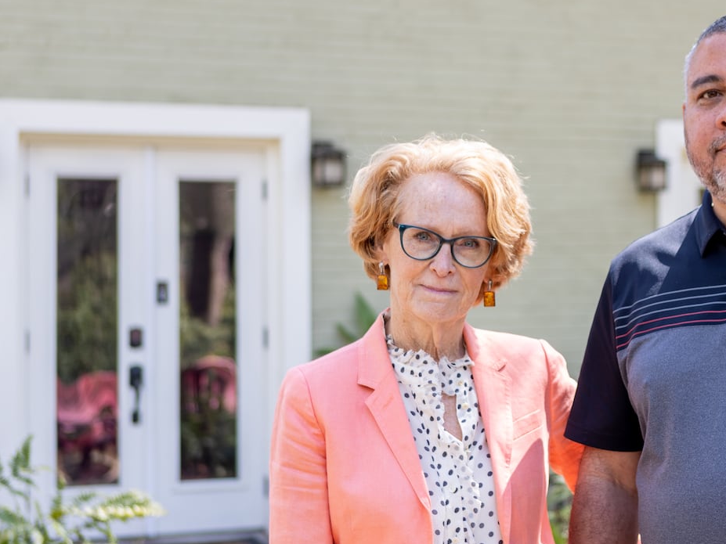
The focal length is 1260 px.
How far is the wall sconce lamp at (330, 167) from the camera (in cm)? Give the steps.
Edge pixels: (327, 140), (327, 189)
Actual size ≈ 27.8 cm
Size in the image = 189 − 140 = 49 px
Distance from the camera = focal length × actual size / size in the image = 1260 × 27.8 / 49 = 714.9 cm
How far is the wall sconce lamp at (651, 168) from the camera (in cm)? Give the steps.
Edge pixels: (651, 148), (651, 192)
Actual size ≈ 27.6 cm
Size in the image = 192 − 148 = 44 px
Distance from the camera = focal length × actual size / size in the image = 1260 × 27.6 / 44 = 790.4 cm
